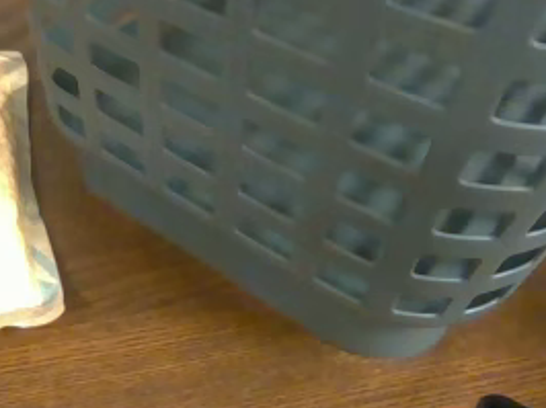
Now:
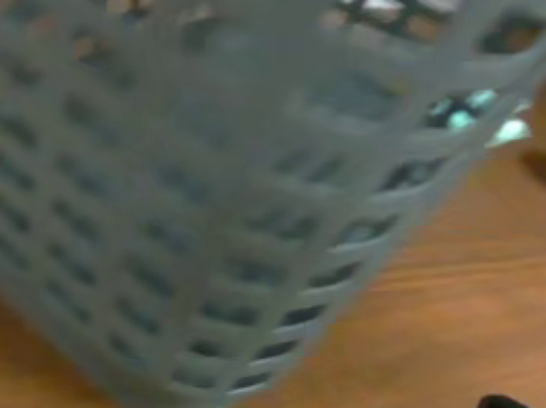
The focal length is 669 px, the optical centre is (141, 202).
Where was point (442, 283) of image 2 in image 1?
out of view
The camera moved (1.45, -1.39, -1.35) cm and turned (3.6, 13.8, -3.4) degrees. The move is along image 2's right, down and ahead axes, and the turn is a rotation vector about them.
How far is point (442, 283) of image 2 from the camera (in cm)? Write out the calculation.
In image 1: out of view, so can't triangulate
Depth by eye: about 42.3 cm
